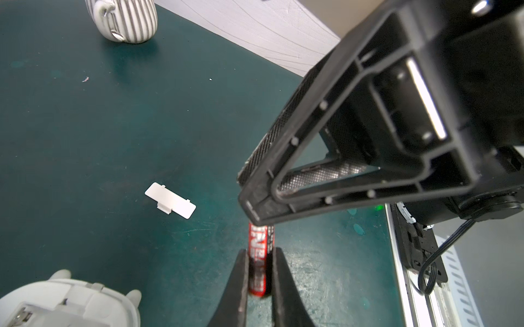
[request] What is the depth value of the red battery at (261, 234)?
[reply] It's 9 centimeters away.
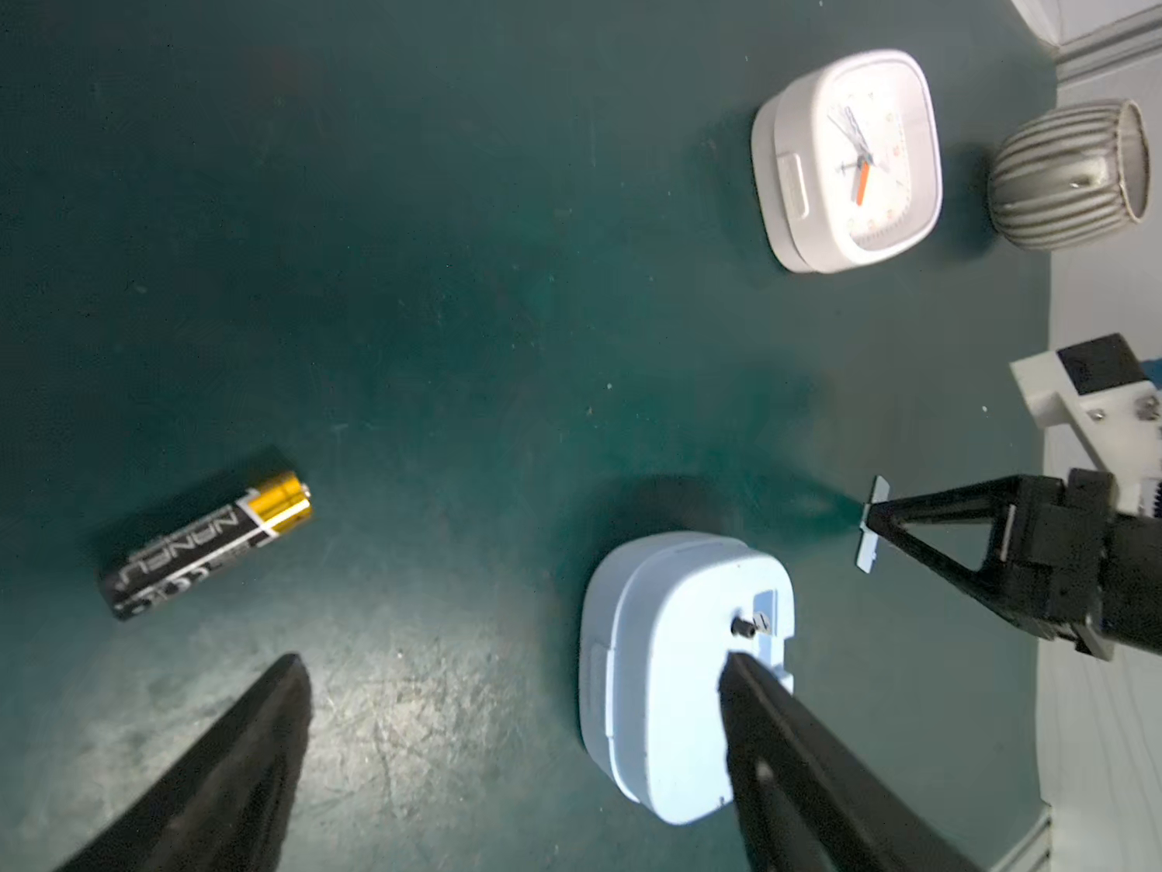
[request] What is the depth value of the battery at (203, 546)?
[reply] It's 13 centimeters away.
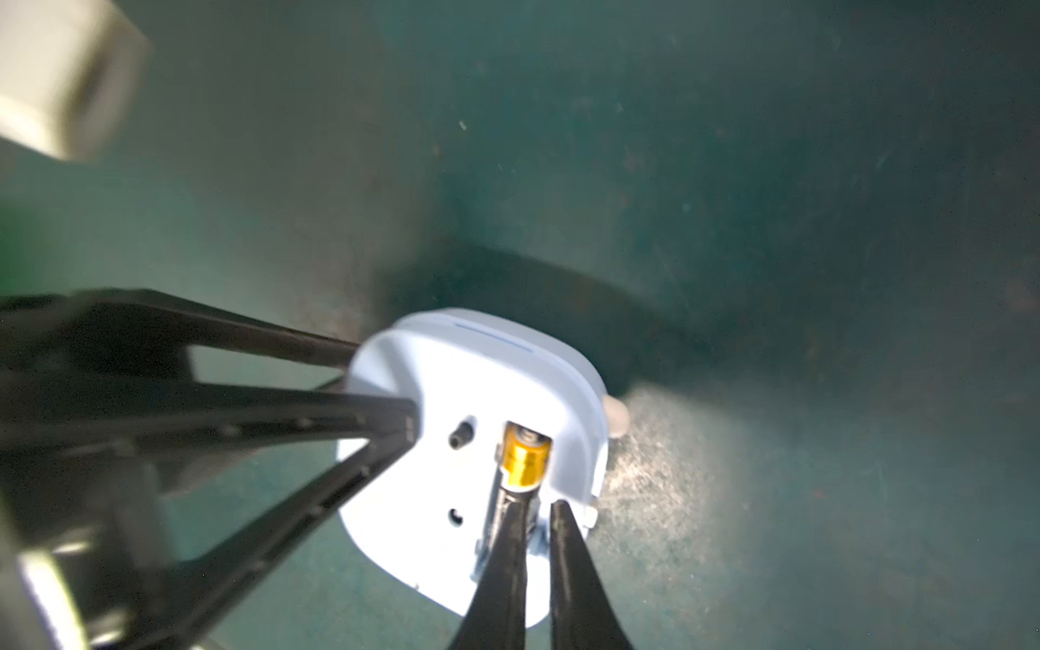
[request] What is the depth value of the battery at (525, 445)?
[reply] It's 10 centimeters away.
